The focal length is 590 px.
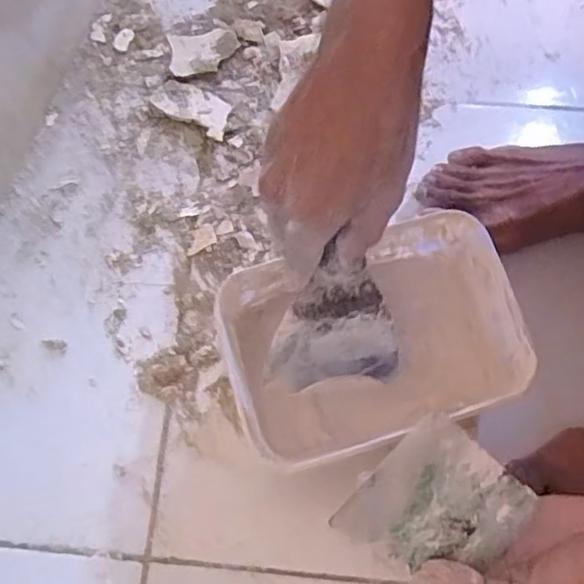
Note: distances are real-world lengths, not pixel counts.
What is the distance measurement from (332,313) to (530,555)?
6.89 inches

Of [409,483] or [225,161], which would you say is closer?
[409,483]

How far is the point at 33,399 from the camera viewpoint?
468 millimetres

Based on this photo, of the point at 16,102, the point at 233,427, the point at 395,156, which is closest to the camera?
the point at 395,156

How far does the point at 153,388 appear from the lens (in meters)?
0.46

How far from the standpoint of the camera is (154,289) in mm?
491

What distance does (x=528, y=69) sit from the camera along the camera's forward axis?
54.9 cm

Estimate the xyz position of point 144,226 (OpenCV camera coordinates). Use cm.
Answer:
(-12.6, -5.6, 50.8)

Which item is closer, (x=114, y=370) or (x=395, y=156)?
(x=395, y=156)

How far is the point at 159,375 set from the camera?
46.5 centimetres

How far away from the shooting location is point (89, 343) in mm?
481

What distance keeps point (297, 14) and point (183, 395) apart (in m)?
0.37

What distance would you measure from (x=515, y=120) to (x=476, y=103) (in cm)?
3.9

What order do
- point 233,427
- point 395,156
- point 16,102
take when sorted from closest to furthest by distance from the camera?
point 395,156, point 233,427, point 16,102

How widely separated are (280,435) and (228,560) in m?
0.10

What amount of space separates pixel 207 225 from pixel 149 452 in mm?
189

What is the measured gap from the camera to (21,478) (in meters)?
0.45

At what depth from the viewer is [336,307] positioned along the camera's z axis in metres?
0.38

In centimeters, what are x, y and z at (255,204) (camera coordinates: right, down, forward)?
(-3.1, -7.5, 50.9)

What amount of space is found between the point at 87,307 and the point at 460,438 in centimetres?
32.4

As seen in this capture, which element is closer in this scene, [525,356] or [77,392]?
[525,356]

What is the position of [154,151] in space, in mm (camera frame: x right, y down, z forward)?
(-122, -125, 529)

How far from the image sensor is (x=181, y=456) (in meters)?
0.45
